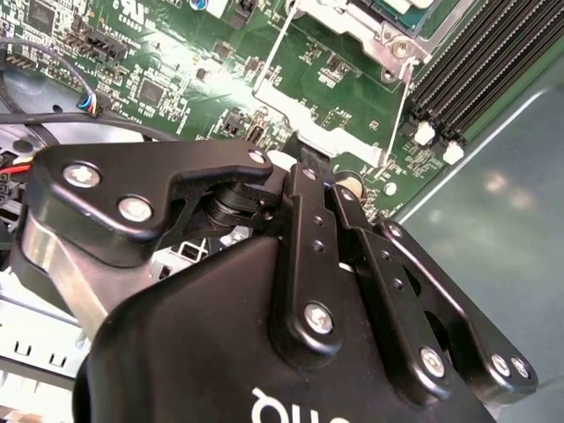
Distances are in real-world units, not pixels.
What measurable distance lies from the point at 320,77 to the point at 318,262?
127 mm

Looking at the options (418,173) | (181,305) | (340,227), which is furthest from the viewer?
(418,173)

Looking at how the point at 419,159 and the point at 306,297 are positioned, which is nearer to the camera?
the point at 306,297

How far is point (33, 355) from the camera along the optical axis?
7.92 inches

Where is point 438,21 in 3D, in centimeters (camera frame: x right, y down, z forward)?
(7.4, -8.8, 16.1)

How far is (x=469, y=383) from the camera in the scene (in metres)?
0.090

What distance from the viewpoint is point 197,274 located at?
0.072 meters

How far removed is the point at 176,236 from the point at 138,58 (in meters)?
0.122

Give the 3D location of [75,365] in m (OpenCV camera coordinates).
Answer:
(-0.122, 0.093, 0.206)

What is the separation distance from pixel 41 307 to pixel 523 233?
273 millimetres

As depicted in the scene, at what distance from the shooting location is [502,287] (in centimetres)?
24.2

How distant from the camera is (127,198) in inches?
2.93

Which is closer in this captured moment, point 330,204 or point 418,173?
point 330,204

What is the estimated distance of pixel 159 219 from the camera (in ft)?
0.245

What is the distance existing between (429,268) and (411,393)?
0.186 ft

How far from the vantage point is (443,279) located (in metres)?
0.114

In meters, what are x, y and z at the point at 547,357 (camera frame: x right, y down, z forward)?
(0.223, 0.123, 0.288)

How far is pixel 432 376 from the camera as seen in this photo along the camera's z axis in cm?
6.8

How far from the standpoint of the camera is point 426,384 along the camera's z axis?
0.067 m

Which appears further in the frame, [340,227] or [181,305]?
[340,227]

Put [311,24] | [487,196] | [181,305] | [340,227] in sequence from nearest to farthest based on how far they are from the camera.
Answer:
[181,305], [340,227], [311,24], [487,196]

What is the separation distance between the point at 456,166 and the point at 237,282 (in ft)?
0.565

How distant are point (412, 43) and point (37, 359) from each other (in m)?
0.268
